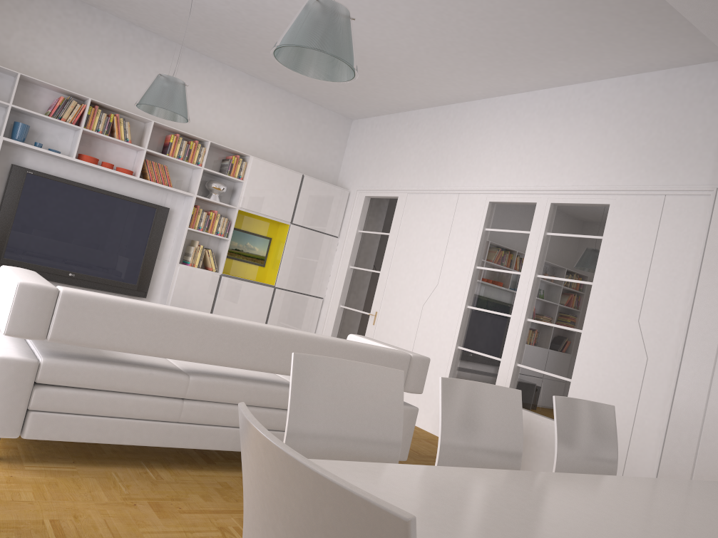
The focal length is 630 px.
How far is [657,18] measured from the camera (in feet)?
14.2

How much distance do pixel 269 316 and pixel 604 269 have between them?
4.24 meters

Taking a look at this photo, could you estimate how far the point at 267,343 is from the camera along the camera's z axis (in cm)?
366

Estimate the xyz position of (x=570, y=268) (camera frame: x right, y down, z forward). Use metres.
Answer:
(1.82, -0.01, 5.44)

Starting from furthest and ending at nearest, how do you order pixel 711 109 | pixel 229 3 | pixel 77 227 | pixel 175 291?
pixel 175 291
pixel 77 227
pixel 229 3
pixel 711 109

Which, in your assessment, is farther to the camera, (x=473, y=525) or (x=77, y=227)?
(x=77, y=227)

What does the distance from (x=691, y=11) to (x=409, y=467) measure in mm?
3521

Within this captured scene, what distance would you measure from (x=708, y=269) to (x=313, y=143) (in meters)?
5.40

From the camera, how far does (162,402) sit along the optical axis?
132 inches

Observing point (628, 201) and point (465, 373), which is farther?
point (465, 373)

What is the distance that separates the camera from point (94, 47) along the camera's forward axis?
6818 mm

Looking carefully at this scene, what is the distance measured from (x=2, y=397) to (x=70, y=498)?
579 millimetres

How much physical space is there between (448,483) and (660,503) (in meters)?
0.88

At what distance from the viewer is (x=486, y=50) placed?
5.50 metres

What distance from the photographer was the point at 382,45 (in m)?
5.93

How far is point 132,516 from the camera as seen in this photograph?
8.98 ft

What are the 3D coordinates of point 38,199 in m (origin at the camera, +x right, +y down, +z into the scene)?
(-3.31, -0.72, 6.52)

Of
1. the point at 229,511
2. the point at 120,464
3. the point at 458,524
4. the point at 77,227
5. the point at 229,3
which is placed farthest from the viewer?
the point at 77,227

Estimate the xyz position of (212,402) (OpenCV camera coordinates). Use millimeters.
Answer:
(-813, 745, 3531)

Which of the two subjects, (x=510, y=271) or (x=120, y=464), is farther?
(x=510, y=271)

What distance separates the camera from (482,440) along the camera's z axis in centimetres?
252

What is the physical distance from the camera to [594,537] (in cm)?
154

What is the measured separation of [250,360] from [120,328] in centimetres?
76
